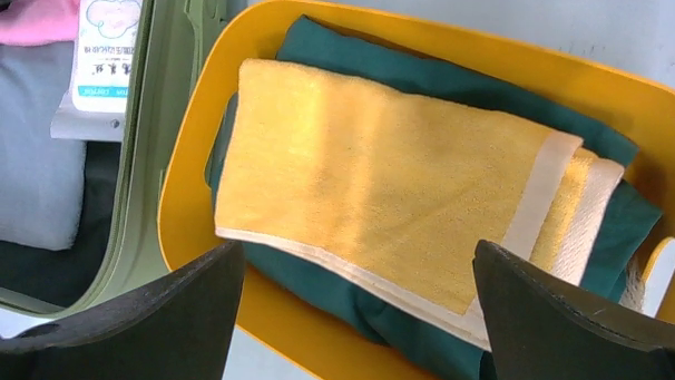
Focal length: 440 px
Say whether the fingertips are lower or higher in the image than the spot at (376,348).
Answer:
Higher.
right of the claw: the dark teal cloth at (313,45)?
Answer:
Nope.
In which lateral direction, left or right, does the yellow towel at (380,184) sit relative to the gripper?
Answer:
Right.
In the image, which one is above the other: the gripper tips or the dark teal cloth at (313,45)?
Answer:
The dark teal cloth at (313,45).
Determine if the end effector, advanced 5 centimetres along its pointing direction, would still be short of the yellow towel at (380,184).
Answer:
Yep.
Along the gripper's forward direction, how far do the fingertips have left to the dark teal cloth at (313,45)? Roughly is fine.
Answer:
18 centimetres.
